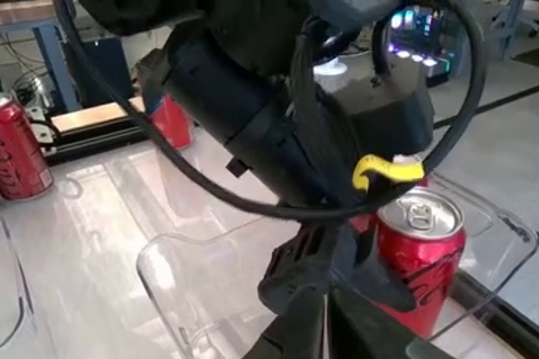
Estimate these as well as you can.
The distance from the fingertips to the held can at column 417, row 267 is 18.6 cm.
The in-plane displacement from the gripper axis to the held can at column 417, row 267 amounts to 7.7 cm right and 6.3 cm down.
